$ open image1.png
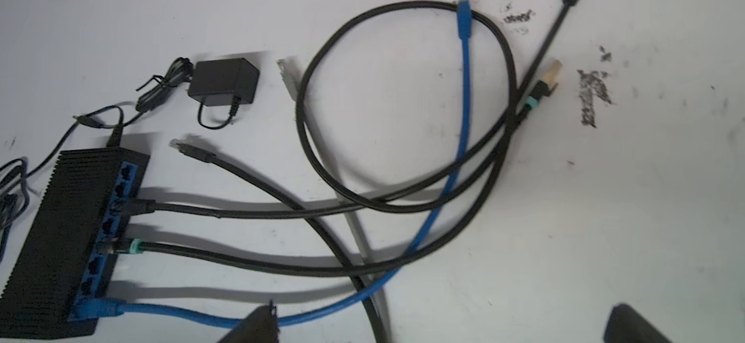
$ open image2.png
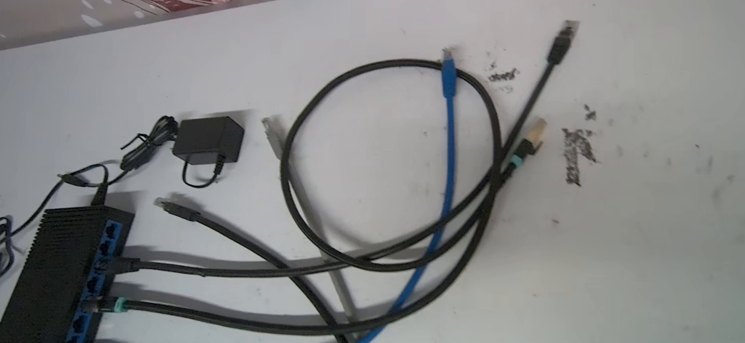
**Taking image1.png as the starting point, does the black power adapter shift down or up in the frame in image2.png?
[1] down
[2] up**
1

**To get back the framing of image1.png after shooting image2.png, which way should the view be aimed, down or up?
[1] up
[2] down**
2

